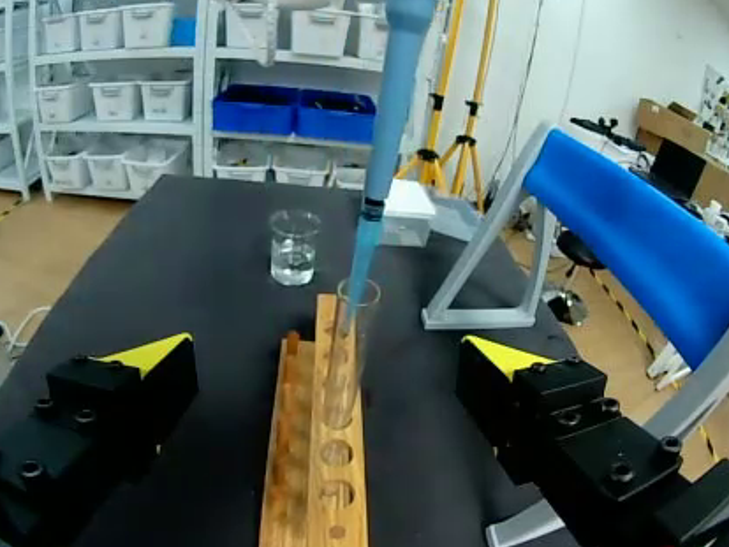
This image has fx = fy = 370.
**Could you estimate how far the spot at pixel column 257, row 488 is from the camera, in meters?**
0.267 meters

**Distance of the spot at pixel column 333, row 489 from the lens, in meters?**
0.203 meters

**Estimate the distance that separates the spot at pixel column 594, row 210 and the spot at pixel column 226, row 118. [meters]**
1.743 meters

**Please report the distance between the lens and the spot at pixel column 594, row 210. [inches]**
10.0 inches

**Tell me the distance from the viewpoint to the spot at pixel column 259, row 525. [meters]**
0.239 meters

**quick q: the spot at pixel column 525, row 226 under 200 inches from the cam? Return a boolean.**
True

